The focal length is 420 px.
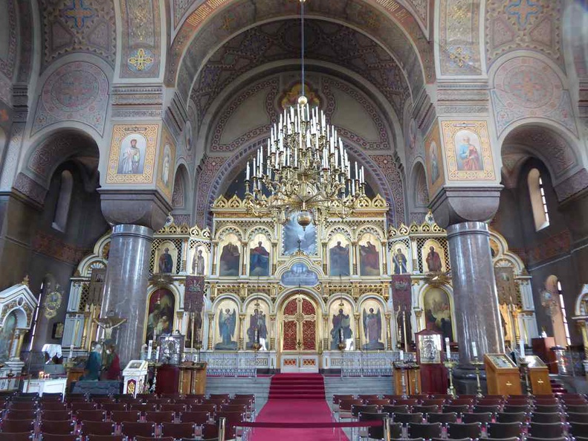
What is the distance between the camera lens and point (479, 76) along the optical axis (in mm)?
13681

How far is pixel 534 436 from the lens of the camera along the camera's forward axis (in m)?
5.26

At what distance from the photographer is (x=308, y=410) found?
11310 millimetres

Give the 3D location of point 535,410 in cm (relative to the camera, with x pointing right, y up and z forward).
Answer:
(396, -312, 683)

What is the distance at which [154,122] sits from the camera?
1349 centimetres

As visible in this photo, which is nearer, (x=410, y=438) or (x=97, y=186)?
(x=410, y=438)

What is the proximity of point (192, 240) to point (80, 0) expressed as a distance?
9.63m

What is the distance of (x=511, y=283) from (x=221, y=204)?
41.8 feet

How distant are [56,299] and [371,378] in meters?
12.0

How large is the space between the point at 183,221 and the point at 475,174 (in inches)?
478

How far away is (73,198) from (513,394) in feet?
58.9

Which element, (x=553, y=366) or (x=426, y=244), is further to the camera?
(x=426, y=244)

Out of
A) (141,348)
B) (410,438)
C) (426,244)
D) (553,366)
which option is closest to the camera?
(410,438)

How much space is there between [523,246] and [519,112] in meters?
6.99

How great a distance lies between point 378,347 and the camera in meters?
17.1

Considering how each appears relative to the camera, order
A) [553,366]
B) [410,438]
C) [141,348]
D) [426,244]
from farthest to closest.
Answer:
[426,244], [553,366], [141,348], [410,438]

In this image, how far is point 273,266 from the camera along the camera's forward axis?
18.3 metres

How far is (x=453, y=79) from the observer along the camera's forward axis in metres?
13.7

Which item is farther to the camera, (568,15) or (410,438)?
(568,15)

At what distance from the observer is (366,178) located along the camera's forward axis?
20.5 metres

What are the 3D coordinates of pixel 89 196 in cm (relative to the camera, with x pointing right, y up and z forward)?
(-941, 110, 1913)

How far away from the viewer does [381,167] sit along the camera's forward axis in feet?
65.8

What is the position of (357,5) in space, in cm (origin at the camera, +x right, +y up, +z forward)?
(236, 801, 1549)
